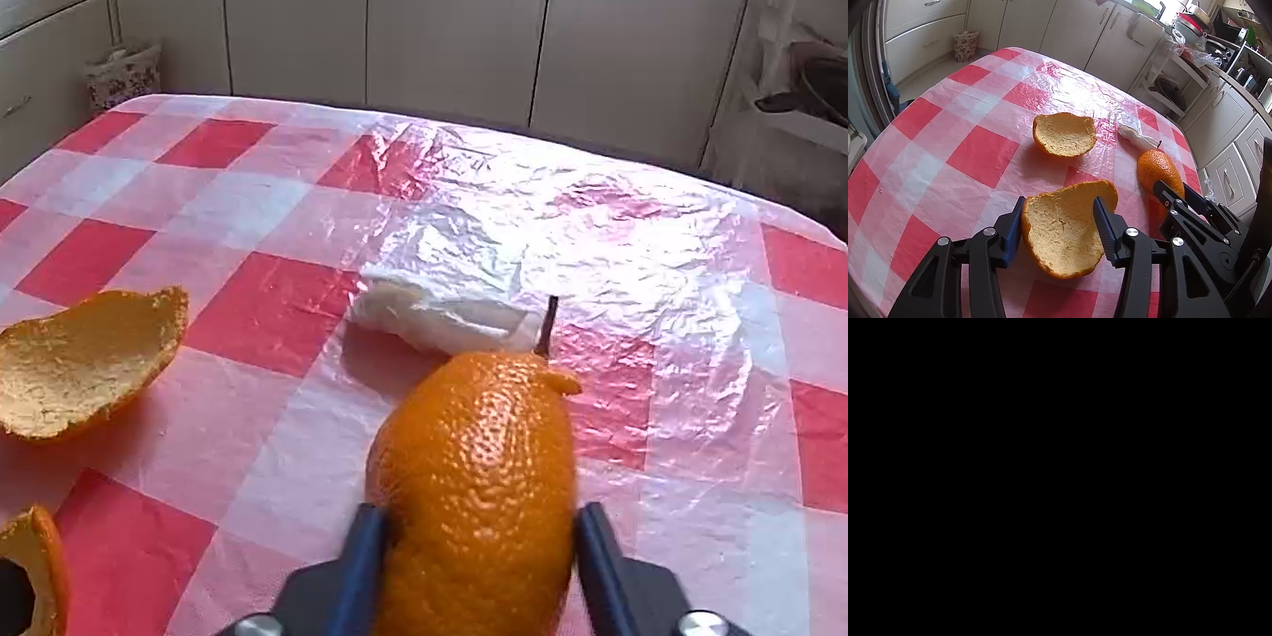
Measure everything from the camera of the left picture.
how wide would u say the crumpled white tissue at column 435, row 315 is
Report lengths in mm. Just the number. 19
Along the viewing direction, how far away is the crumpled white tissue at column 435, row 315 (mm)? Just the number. 177
